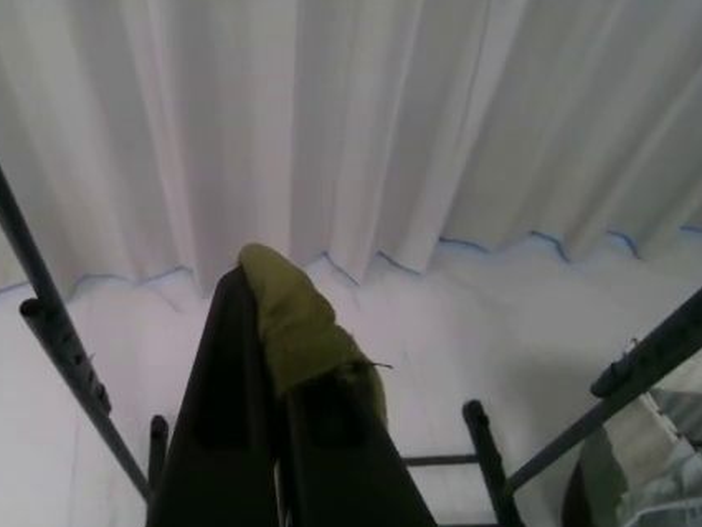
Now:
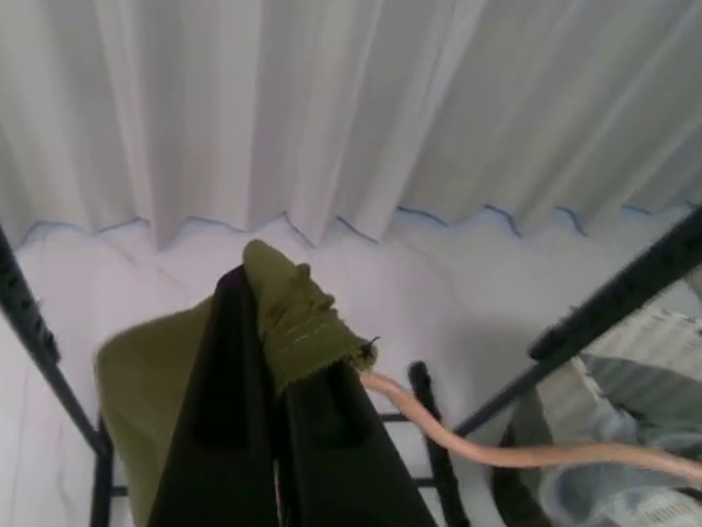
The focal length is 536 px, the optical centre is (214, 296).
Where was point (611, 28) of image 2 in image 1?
[650, 53]
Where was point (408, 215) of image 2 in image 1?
[451, 246]
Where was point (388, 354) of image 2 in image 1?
[440, 395]
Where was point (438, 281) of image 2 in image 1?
[488, 315]
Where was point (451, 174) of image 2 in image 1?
[493, 206]
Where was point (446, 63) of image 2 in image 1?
[479, 100]
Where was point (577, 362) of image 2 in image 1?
[646, 399]
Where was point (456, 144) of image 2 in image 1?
[496, 177]
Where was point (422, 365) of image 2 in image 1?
[477, 404]
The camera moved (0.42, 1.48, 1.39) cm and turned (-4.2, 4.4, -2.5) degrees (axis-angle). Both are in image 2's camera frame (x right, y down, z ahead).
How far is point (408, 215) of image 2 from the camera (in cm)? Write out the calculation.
Same point in image 1: (451, 246)
Lens distortion: small
Without the rotation = (451, 246) rotated by (4.2, -4.4, 2.5) degrees = (408, 217)
Shift in y = 217 - 215 = 2 px, too small to triangulate
Estimated depth ≈ 151.6 cm
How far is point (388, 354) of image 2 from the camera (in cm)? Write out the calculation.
Same point in image 1: (440, 395)
Lens distortion: small
Without the rotation = (440, 395) rotated by (4.2, -4.4, 2.5) degrees = (387, 361)
Shift in y = 361 - 354 = 7 px, too small to triangulate
Estimated depth ≈ 129.0 cm
